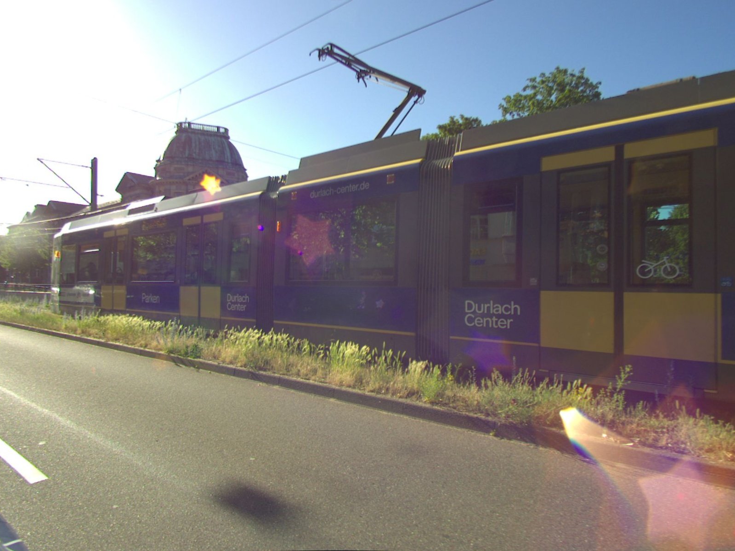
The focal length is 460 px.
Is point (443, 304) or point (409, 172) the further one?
point (409, 172)

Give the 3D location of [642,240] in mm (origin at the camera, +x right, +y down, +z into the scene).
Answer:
(2710, -335, 4708)

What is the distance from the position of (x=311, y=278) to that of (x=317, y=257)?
3206mm

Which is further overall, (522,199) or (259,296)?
(259,296)

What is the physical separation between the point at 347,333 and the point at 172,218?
5697 mm

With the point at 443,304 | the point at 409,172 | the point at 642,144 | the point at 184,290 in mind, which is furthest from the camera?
the point at 184,290

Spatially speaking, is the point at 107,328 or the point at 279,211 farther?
the point at 107,328

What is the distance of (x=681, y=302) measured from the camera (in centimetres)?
448

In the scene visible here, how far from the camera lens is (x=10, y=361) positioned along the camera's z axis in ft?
25.2

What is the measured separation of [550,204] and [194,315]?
7396 millimetres

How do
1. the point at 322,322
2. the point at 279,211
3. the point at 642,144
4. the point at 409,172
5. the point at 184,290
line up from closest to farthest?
the point at 642,144, the point at 409,172, the point at 322,322, the point at 279,211, the point at 184,290

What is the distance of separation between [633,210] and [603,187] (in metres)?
2.45

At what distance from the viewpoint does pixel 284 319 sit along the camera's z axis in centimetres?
780

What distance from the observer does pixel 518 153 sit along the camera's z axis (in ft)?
17.9

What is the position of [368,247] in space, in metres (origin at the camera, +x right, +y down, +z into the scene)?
(0.00, -0.40, 6.76)

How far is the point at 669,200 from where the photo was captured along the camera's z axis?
15.0 ft

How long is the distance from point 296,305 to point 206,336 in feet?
7.85

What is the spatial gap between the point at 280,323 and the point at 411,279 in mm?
2708

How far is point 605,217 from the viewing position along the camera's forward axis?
7237 mm

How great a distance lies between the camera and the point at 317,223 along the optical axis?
1063cm

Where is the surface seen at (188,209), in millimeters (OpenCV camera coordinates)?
(-3915, -1404, 9795)

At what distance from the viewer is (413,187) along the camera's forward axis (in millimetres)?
6383

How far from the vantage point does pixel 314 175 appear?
7.54 metres
